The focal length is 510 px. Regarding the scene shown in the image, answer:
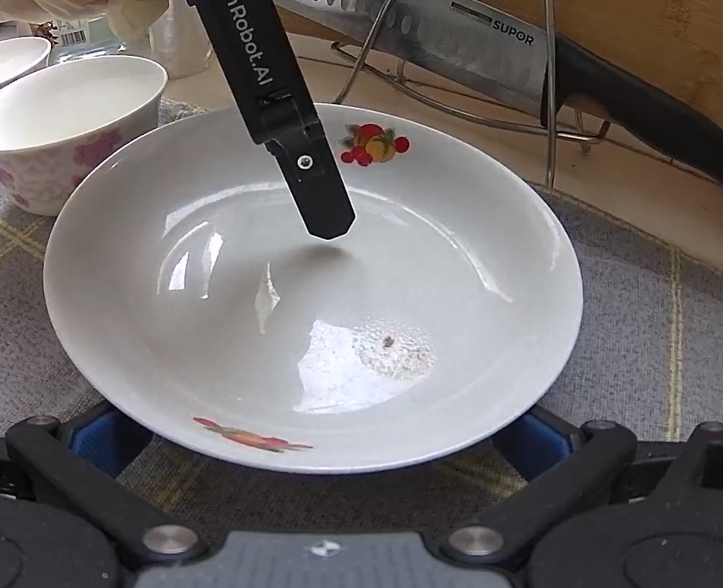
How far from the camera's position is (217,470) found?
0.149m

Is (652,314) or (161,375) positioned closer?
(161,375)

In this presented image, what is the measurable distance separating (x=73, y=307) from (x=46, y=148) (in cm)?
10.2

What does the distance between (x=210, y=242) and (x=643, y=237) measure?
0.216m

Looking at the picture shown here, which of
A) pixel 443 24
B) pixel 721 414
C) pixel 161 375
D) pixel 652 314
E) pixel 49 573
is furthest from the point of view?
pixel 443 24

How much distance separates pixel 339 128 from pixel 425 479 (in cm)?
14.3

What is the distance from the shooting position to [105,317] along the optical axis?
131mm

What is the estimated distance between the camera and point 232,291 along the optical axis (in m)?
0.165

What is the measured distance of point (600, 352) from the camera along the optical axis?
0.636 feet

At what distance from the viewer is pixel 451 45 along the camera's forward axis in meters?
0.247

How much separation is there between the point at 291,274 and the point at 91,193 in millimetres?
72

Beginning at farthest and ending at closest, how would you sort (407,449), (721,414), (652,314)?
(652,314) > (721,414) > (407,449)

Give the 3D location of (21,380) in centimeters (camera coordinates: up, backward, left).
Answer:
(-3.4, -16.1, 12.6)

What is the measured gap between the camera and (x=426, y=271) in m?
0.178

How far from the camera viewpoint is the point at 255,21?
0.371 ft

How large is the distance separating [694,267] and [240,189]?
0.231 m

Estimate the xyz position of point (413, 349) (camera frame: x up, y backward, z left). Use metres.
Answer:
(-0.017, -0.157, -0.016)

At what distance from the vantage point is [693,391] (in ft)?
0.595

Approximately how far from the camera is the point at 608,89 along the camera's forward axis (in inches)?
8.42

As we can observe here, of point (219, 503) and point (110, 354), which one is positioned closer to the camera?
point (110, 354)

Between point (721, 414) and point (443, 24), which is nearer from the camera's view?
point (721, 414)

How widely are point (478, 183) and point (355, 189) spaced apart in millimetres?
49

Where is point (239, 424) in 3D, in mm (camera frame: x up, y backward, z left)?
(-33, -126, 30)
